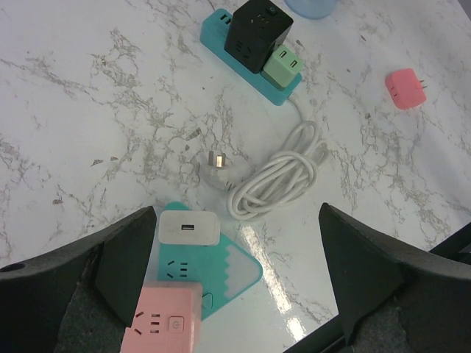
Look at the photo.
Prompt: Relative to the fingertips, is the black cube adapter seen at x=257, y=25 or the white USB charger seen at x=189, y=229 nearer?
Response: Pretty sure it's the white USB charger.

Prompt: What is the depth gap between the gripper fingertips and the teal power strip seen at x=229, y=276, along the approach direction only?
Response: Roughly 3.7cm.

Prompt: I need to know which of the green adapter seen at x=283, y=65 and the pink adapter seen at x=165, y=320 is closer to the gripper fingertips.
Response: The nearer one: the pink adapter.

